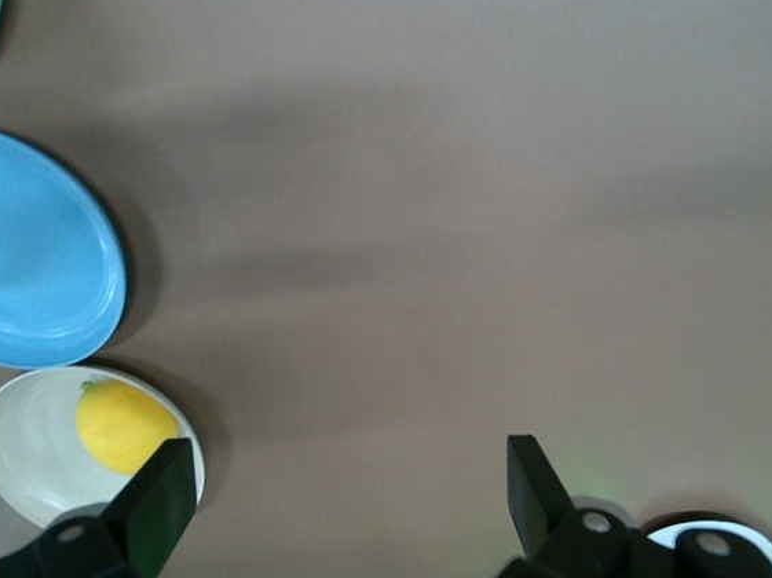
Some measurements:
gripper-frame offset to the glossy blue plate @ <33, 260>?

Left 0.257m, up 0.023m, forward 0.247m

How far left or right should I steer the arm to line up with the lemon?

Left 0.194m

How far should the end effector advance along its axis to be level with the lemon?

0.243m

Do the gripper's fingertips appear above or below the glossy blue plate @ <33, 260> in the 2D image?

Below

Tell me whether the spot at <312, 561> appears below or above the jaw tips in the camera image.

Below

